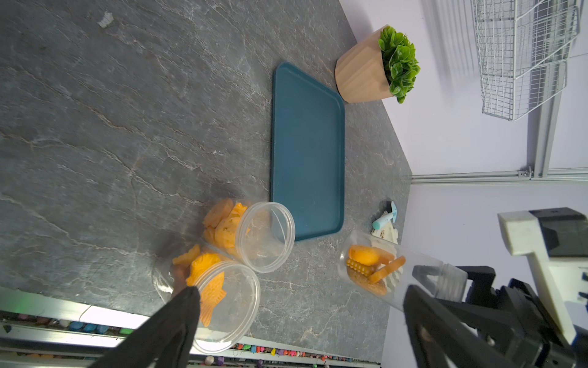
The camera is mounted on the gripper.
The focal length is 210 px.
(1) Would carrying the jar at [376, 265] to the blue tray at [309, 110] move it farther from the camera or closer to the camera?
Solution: farther
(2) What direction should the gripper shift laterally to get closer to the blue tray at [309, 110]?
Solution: right
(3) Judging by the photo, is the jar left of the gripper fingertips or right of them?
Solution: right
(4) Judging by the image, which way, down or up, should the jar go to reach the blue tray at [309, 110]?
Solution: up
